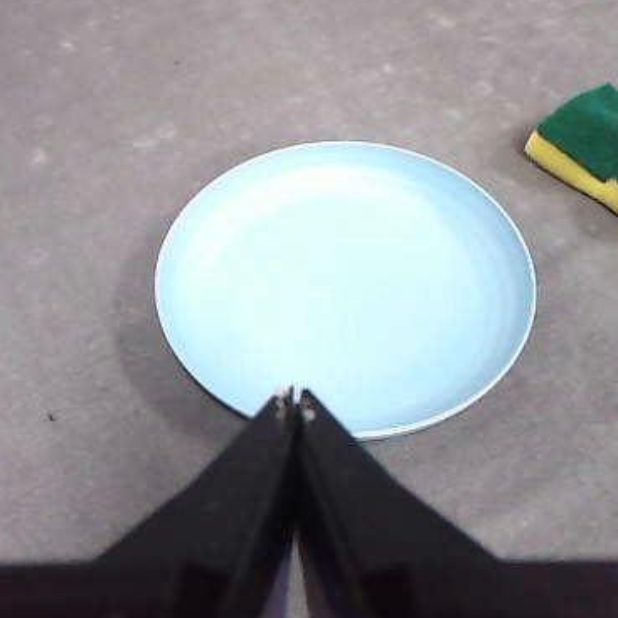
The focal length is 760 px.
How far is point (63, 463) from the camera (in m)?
0.368
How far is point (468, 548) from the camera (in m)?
0.082
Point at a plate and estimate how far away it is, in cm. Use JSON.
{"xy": [351, 271], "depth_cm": 43.3}
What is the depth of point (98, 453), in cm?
37.1
